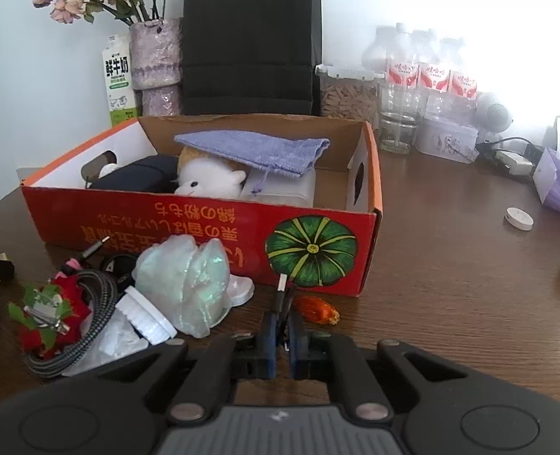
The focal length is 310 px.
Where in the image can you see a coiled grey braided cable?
(90,312)

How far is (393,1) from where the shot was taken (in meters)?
0.463

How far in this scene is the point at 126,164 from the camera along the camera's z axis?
384 millimetres

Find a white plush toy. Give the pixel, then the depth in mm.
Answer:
(212, 183), 271 mm

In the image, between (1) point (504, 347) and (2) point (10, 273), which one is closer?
(1) point (504, 347)

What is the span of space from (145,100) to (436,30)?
0.609 m

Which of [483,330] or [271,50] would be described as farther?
[271,50]

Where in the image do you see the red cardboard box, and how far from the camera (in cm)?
(204, 231), 20.8 cm

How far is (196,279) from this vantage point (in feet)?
0.554

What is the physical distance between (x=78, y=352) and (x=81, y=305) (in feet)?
0.110

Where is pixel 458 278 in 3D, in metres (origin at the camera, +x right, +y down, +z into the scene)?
(0.150, 0.041, 0.232)

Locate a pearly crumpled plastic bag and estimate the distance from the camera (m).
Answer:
[187, 278], 0.165 m

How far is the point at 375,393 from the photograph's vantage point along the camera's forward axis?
6.0 centimetres

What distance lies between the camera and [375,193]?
196mm

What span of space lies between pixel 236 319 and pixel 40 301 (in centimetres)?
13.6

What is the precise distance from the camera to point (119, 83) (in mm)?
593

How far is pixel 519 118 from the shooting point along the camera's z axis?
49.8cm

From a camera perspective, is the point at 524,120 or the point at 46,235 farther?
the point at 524,120

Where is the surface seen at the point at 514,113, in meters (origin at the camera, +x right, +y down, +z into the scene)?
(0.494, -0.250, 0.498)

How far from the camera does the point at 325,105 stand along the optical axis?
20.43 inches

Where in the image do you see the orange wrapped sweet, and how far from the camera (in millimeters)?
(318, 309), 194 millimeters

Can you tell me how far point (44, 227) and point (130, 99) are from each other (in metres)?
0.472

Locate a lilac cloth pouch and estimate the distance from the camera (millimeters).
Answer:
[255,149], 317 millimeters
